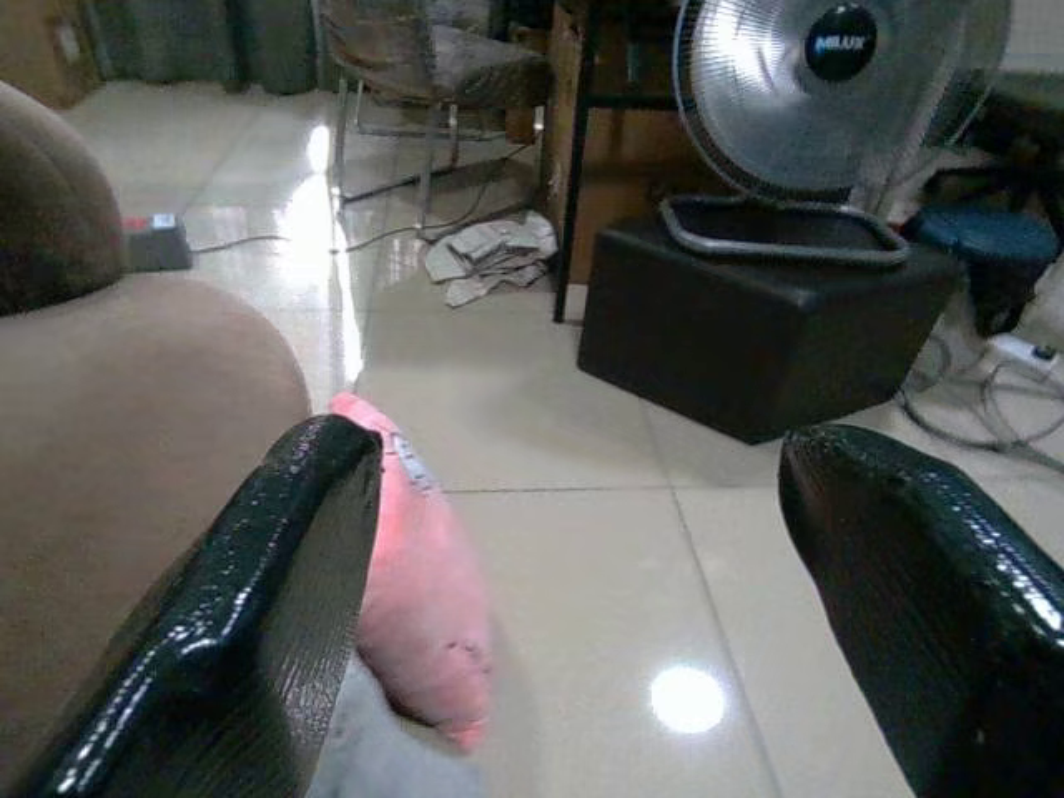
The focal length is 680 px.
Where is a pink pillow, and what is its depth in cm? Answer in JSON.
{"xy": [423, 624], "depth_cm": 62.0}
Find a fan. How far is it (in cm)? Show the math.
Position in the image: (815, 100)
Edge pixels: (680, 112), (957, 135)
Size in pixels = √((957 − 680)² + (135 − 112)²) = 278 px
True size ≈ 39.9 cm
Distance = focal length × true size / size in pixels = 680 × 39.9 / 278 = 97.6 cm
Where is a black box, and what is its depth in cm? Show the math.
Position in the image: (758, 349)
Edge pixels: (757, 442), (775, 263)
Size in pixels = √((775 − 757)² + (442 − 263)²) = 180 px
True size ≈ 30.2 cm
Distance = focal length × true size / size in pixels = 680 × 30.2 / 180 = 114.1 cm
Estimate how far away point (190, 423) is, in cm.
58.6
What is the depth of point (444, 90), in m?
1.47
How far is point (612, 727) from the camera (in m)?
0.79
